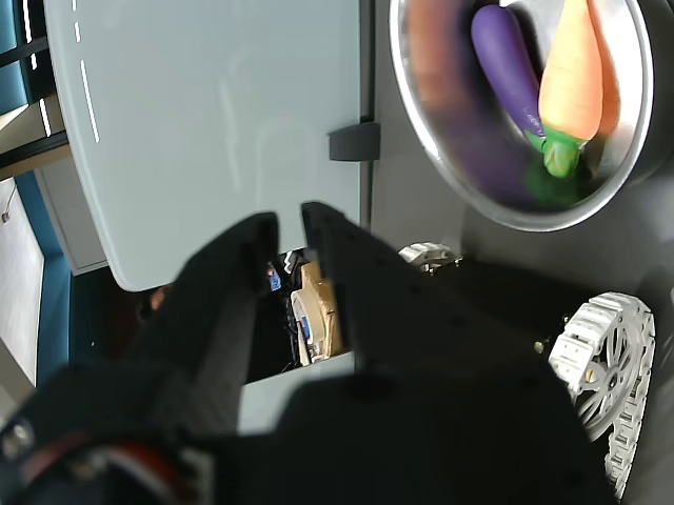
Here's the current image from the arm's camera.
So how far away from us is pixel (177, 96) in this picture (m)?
0.464 meters.
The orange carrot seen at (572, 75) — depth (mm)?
232 millimeters.
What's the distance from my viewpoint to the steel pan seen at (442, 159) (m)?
0.306 meters.
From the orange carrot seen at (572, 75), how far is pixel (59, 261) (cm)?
405.4 centimeters.
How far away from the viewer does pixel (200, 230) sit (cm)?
56.6 centimeters.
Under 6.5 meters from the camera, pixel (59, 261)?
Yes.
